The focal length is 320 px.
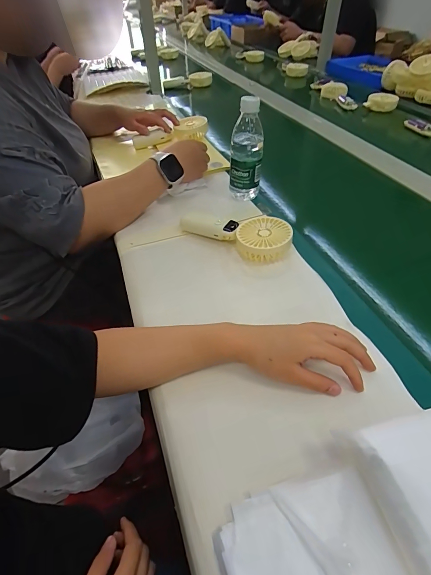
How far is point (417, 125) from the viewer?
0.90 metres

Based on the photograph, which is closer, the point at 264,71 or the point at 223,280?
the point at 223,280

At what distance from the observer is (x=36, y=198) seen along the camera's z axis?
0.53 m

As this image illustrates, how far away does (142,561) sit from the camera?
345 mm

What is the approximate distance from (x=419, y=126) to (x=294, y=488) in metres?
1.00

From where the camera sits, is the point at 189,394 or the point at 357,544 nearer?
the point at 357,544

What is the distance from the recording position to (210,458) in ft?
1.08

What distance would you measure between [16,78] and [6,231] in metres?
0.28

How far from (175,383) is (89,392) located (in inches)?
3.67

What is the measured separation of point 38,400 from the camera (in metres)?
0.33

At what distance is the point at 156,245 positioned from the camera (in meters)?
0.56

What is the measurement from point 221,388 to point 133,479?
35.9cm

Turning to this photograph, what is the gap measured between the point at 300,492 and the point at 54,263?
0.65 m

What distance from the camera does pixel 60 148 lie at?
63.3 cm

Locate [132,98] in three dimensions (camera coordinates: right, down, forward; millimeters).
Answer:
(-305, -691, 1198)

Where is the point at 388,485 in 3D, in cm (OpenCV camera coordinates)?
(12.7, 14.5, 23.6)

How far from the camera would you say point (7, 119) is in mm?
512

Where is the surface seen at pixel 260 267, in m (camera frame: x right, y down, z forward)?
(0.072, -0.031, 0.511)

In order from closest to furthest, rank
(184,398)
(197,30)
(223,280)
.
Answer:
(184,398), (223,280), (197,30)

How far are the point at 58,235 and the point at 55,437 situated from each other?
1.098 feet

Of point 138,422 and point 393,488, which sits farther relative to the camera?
point 138,422

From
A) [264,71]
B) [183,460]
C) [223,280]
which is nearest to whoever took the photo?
[183,460]

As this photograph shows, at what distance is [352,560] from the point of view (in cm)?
22.9
